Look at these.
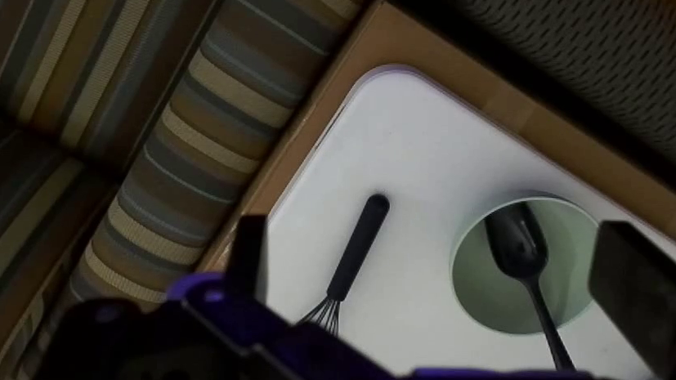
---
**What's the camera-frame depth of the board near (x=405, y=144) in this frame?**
Approximately 60.4 centimetres.

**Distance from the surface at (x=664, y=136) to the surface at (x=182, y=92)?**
Approximately 51.7 centimetres.

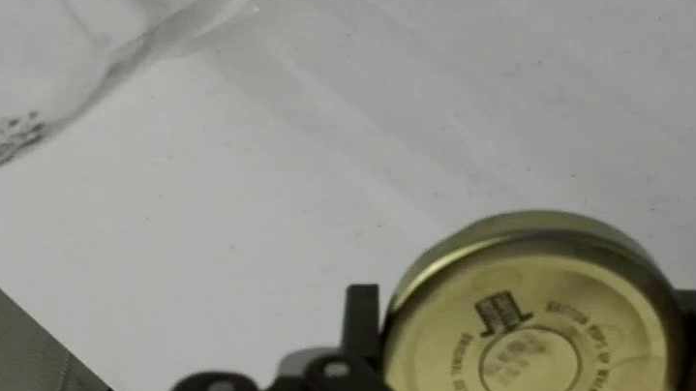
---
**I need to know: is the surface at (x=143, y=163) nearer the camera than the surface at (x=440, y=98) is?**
No.

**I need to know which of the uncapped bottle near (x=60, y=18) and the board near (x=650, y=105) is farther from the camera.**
The uncapped bottle.

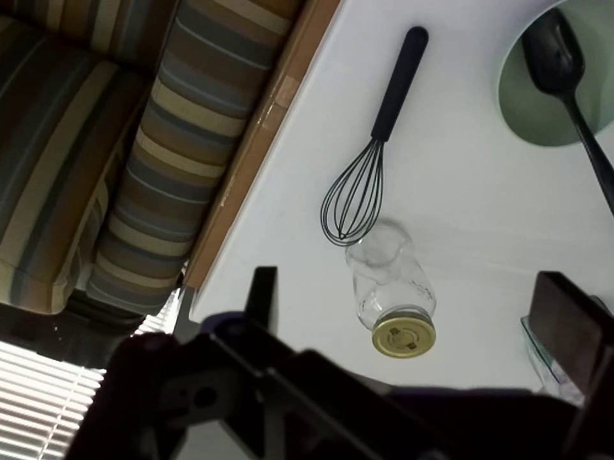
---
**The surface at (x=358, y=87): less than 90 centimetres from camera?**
Yes.

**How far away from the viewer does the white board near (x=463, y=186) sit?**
Approximately 60.0 centimetres.

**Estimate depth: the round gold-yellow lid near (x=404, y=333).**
Approximately 48.1 centimetres.

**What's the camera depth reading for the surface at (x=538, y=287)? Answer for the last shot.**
Approximately 15.5 centimetres.

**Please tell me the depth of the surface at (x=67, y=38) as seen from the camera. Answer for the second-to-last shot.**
Approximately 31.3 centimetres.

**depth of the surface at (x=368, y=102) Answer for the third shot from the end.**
Approximately 58.7 centimetres.

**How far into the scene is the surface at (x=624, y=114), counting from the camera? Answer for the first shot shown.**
Approximately 63.2 centimetres.

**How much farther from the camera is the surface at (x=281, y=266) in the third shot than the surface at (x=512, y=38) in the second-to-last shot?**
40.0 centimetres.

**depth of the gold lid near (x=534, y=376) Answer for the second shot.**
Approximately 14.3 centimetres.

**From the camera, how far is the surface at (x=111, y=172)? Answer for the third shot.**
Approximately 64.4 centimetres.

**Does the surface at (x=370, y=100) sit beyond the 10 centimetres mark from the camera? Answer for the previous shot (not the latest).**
Yes.

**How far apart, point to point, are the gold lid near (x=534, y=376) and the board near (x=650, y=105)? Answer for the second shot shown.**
Approximately 14.9 centimetres.

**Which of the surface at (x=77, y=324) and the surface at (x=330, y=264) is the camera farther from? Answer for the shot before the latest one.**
The surface at (x=77, y=324).

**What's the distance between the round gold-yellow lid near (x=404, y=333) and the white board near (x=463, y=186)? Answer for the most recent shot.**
Approximately 22.7 centimetres.

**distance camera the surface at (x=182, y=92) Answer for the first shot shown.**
Approximately 65.2 centimetres.

